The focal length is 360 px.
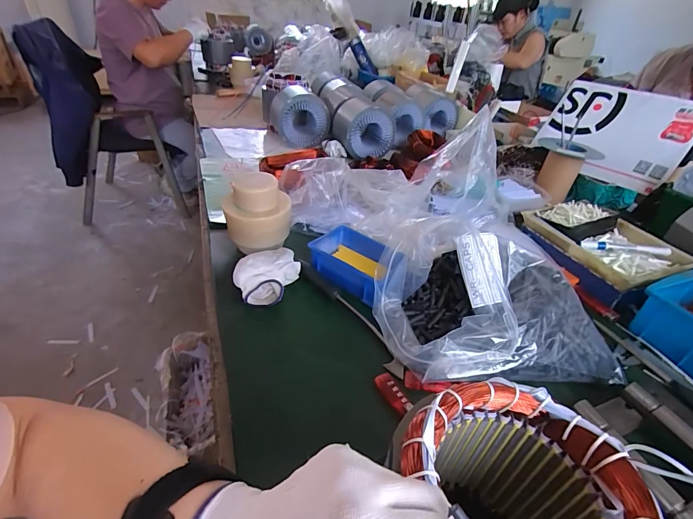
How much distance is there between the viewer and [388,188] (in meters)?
0.713

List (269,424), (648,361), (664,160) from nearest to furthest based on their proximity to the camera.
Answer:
(269,424), (648,361), (664,160)

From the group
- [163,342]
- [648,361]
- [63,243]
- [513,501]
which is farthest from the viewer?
[63,243]

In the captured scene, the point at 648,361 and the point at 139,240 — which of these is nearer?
the point at 648,361

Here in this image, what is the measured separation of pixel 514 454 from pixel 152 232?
228.1 centimetres

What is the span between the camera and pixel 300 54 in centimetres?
169.6

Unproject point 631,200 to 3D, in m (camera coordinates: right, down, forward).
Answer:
(0.777, -0.162, 0.994)

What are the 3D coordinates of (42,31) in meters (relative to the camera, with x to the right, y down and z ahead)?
(-1.447, -1.086, 1.736)

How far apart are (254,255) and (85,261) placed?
5.821ft

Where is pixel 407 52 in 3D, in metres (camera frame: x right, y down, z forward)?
(0.365, -1.238, 2.173)

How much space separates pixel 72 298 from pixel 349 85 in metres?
1.528

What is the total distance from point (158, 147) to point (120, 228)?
537 mm

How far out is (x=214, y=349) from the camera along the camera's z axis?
48.2 cm

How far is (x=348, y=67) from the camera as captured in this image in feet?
7.048

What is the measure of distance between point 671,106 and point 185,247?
2101 mm

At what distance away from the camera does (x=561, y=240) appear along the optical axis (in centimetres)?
69.4

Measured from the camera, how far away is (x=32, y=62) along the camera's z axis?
177.2cm

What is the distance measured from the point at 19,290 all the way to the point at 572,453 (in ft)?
7.077

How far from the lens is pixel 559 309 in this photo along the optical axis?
19.25 inches

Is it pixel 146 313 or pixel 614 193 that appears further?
pixel 146 313

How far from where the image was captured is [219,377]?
0.451 metres

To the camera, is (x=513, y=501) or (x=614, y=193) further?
(x=614, y=193)

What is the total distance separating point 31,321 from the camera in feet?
4.950
